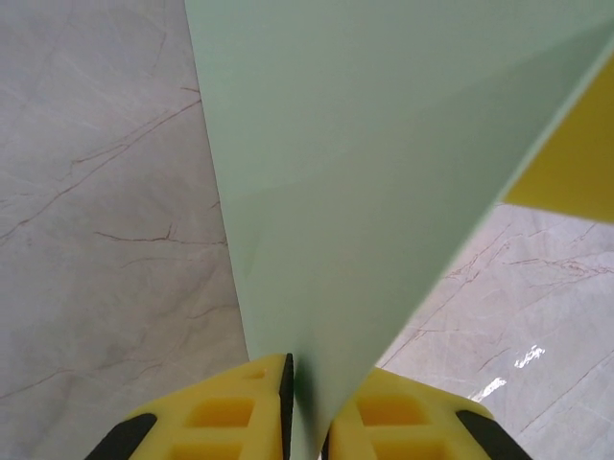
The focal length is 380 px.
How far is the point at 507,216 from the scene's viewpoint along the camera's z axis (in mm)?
148

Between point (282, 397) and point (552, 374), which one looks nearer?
point (282, 397)

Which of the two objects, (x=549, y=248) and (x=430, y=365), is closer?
(x=430, y=365)

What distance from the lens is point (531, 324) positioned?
156 millimetres

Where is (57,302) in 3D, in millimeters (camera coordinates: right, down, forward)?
(-57, 17, 87)

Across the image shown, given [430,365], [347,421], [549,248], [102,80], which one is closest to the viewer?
[347,421]

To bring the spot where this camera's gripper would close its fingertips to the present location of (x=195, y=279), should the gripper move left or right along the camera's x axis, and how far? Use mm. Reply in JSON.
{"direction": "left", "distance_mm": 29}

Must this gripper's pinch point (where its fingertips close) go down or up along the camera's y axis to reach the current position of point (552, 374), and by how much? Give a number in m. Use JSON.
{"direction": "down", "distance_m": 0.027}

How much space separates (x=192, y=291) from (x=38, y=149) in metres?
0.049

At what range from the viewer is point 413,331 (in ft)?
0.427

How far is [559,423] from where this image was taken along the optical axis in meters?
0.166

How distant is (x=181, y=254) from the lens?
98mm

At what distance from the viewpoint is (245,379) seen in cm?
7.5

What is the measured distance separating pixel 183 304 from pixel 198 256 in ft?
0.043

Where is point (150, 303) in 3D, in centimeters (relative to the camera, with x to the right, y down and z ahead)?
(-3.8, 1.8, 9.5)

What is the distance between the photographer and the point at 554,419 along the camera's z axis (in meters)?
0.164

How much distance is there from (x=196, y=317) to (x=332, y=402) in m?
0.047

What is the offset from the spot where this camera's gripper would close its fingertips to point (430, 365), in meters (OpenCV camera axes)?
(0.045, 0.013, 0.041)

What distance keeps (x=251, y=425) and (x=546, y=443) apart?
0.166 metres

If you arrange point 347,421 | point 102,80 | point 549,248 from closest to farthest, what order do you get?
point 347,421, point 102,80, point 549,248

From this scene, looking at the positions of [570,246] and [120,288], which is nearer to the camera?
[120,288]

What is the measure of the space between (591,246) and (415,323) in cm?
10.5

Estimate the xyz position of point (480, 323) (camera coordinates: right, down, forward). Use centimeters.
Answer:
(6.9, 3.5, 14.4)

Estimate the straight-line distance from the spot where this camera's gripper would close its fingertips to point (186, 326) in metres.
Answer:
0.033

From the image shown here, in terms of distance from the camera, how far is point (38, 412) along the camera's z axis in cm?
8.6

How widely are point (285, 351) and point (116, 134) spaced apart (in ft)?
0.222

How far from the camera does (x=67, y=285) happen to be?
8.8 cm
